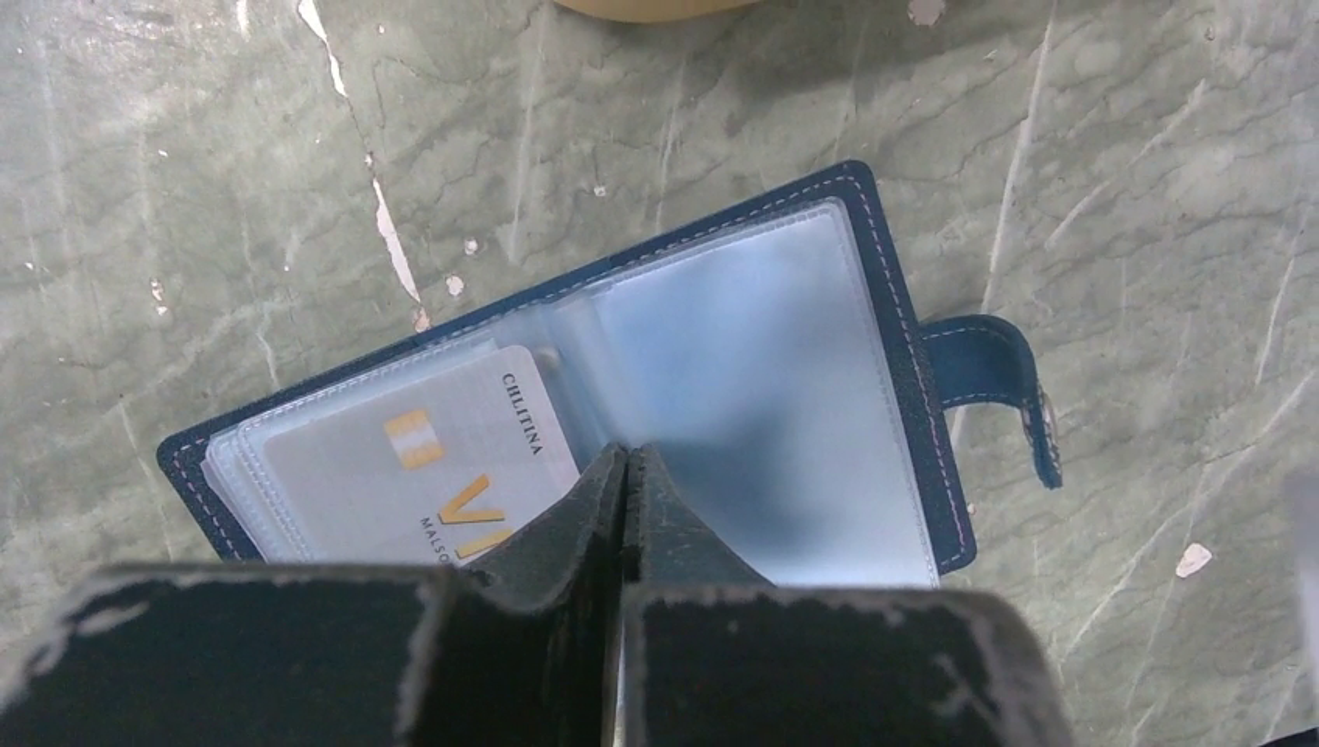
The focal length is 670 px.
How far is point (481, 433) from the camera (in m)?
0.136
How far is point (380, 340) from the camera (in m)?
0.142
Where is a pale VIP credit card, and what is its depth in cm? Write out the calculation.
Pixel: (414, 475)
Edge pixels: (291, 519), (558, 420)
Apparent span = √((558 - 291)² + (519 - 420)²) = 285 px
Actual span ≈ 6.0 cm
Distance from the camera = focal length · actual span / apparent span = 670 · 6.0 / 285 = 14.1 cm
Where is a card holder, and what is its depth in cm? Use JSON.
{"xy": [730, 346], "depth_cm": 14.1}
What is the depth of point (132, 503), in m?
0.145
